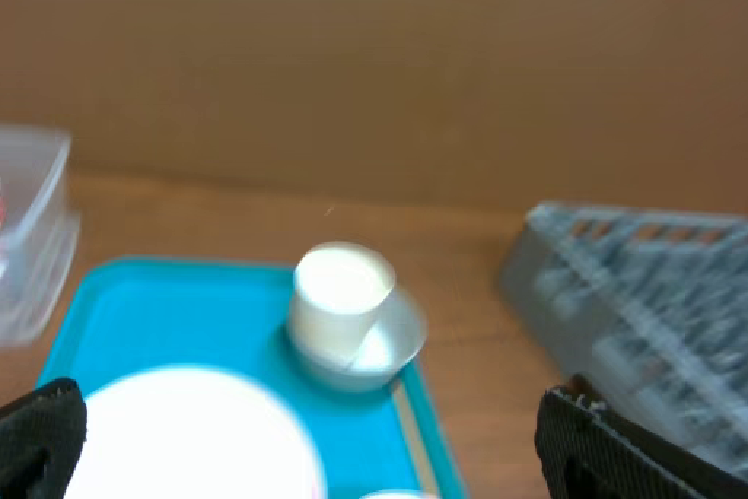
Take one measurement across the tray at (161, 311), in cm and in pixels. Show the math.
Real size ~ 33.4 cm
Edge pixels: (77, 292), (441, 434)
Apparent size = sqrt((441 - 77)**2 + (434 - 292)**2) = 391 px
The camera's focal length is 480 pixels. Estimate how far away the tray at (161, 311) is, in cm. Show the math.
Depth = focal length * real size / apparent size = 480 * 33.4 / 391 = 41.0 cm
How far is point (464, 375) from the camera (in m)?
0.449
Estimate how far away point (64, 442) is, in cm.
8.8
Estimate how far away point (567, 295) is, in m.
0.469
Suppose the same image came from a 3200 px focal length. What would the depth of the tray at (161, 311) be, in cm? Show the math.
Depth = focal length * real size / apparent size = 3200 * 33.4 / 391 = 273.4 cm
